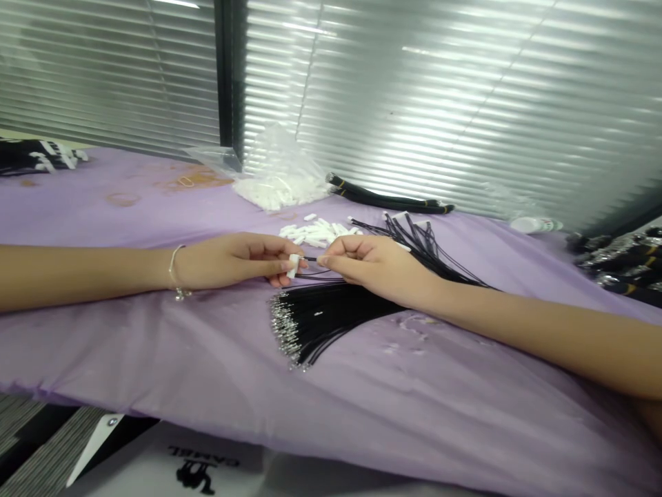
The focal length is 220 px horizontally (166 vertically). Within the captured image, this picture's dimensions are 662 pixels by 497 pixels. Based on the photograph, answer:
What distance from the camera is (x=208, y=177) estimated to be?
0.479 meters

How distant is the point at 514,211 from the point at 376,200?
14.02 inches

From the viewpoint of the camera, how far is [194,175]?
471mm

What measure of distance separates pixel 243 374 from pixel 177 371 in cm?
4.2

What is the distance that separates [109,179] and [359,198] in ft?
1.682

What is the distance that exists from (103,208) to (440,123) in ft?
2.227

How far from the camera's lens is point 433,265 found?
1.069 ft

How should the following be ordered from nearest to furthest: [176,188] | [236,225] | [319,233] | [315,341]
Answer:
[315,341]
[236,225]
[319,233]
[176,188]

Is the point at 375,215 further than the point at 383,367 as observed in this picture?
Yes

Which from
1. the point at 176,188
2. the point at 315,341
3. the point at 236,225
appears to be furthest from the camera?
the point at 176,188

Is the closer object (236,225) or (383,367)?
(383,367)

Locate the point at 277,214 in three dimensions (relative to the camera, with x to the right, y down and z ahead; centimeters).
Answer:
(-9.5, -7.9, 37.3)

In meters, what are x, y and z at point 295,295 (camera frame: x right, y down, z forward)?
(-0.036, 0.061, 0.213)

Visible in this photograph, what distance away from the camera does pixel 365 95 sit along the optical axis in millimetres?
490

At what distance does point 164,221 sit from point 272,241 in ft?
0.619

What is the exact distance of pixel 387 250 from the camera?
19.6 centimetres

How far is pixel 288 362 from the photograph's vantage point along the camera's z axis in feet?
0.507

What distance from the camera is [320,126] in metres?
0.527

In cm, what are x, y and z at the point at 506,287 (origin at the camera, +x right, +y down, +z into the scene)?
(23.3, 6.9, 32.7)

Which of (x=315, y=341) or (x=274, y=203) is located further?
(x=274, y=203)

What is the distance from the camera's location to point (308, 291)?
0.225m

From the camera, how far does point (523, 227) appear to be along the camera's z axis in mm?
569

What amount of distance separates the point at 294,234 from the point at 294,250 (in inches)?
4.50
